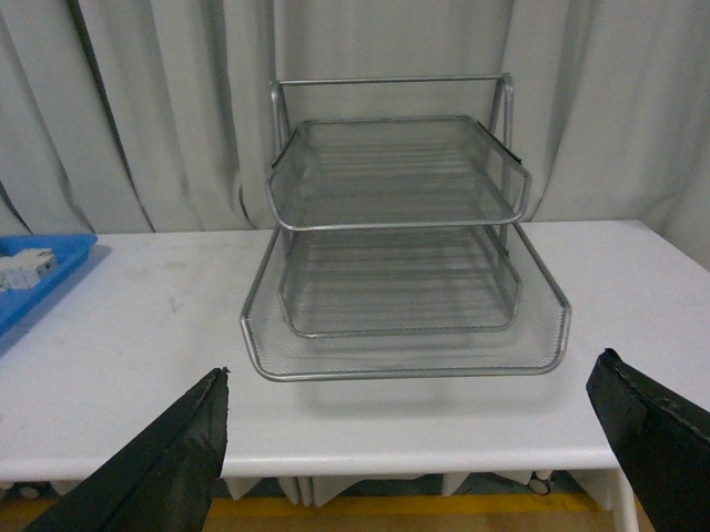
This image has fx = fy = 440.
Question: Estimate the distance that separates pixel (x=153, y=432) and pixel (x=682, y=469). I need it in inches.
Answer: Looks like 4 in.

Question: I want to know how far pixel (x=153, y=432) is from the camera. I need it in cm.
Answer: 8 cm.

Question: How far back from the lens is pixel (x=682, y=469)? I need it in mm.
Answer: Its depth is about 75 mm.

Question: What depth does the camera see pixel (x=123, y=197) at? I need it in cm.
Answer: About 71 cm.

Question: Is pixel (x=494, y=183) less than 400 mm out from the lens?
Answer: No

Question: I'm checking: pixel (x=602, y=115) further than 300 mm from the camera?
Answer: Yes

